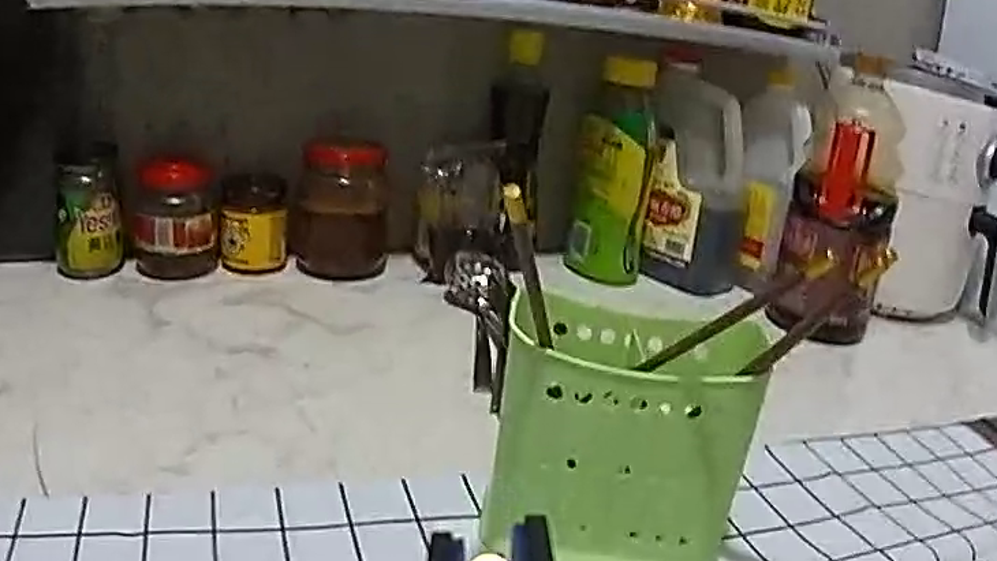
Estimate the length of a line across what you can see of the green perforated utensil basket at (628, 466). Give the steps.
True size ≈ 13.5 cm
Edges: (500, 417), (747, 453)
Size in pixels = √((747 - 500)² + (453 - 417)²) = 250 px
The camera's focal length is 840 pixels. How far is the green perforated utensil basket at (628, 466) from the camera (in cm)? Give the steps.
Distance = focal length × true size / size in pixels = 840 × 13.5 / 250 = 45.4 cm
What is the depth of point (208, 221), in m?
0.783
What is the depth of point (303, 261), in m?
0.832
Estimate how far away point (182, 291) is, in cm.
76.9
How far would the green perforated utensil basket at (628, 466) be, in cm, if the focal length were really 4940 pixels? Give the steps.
Distance = focal length × true size / size in pixels = 4940 × 13.5 / 250 = 266.8 cm
